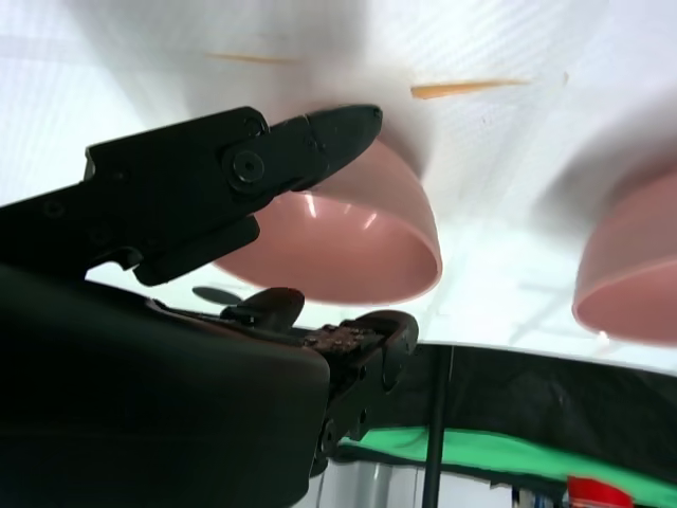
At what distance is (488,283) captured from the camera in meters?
0.348

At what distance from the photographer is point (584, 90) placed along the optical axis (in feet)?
0.544

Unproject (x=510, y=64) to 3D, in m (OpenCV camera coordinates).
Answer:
(0.065, -0.074, 0.159)

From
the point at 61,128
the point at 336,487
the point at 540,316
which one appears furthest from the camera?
the point at 336,487

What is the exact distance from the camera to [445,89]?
17.4 cm

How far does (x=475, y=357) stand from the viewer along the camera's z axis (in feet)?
2.429

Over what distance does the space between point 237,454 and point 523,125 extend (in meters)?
0.179

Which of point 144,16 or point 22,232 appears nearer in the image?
point 22,232

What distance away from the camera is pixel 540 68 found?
159mm

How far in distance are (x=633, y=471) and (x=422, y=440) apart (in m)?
0.333

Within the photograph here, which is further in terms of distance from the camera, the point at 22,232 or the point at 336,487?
the point at 336,487

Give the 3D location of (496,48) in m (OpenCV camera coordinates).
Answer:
(0.058, -0.078, 0.154)

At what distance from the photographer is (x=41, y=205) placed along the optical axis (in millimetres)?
65

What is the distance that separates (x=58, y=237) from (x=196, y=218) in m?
0.024

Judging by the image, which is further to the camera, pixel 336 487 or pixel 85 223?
pixel 336 487

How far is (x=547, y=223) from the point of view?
0.255 metres

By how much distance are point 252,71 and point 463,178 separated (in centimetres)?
12.2

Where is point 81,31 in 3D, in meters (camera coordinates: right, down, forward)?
(-0.108, -0.094, 0.171)

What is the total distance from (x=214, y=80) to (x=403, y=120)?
0.088 meters

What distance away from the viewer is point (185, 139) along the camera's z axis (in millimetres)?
81

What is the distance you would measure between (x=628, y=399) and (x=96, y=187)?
82.7 cm

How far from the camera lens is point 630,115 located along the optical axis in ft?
0.571

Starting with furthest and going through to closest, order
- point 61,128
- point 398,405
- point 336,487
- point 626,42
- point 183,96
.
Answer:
point 336,487, point 398,405, point 61,128, point 183,96, point 626,42
